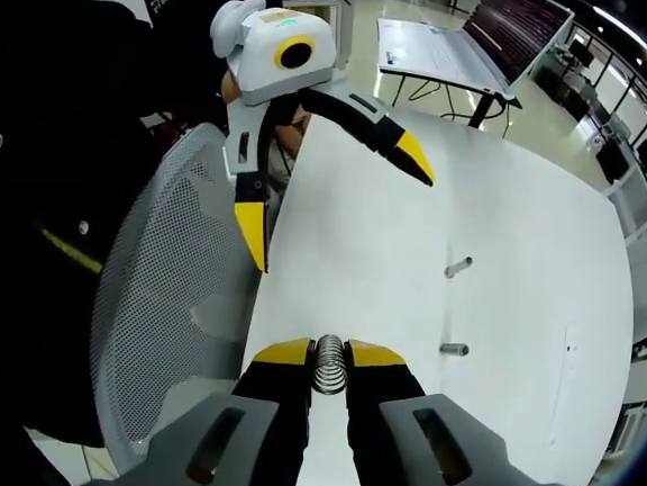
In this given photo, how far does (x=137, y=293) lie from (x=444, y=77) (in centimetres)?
52.9

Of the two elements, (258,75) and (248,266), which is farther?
(248,266)

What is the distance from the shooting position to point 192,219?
244 millimetres

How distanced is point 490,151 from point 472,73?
7.19 inches

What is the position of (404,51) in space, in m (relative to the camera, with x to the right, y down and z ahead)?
(0.153, -0.361, 0.321)

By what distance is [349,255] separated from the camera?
32.2 cm

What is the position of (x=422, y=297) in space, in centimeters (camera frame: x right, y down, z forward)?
(13.4, 7.4, 29.7)

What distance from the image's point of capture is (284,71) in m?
0.131

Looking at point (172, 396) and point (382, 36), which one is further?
point (382, 36)

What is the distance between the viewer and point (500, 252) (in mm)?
316

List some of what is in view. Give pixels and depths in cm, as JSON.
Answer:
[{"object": "spring", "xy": [328, 369], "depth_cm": 9.3}, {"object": "white table", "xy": [518, 244], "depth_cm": 32.0}, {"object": "pin", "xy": [458, 264], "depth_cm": 27.1}]

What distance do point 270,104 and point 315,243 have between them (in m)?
0.204

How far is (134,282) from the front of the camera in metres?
0.187

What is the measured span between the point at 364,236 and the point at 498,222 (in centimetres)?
25.2

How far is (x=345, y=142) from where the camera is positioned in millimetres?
403

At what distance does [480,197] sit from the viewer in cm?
35.6

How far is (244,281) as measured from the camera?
325mm

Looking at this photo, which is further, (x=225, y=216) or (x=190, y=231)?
(x=225, y=216)
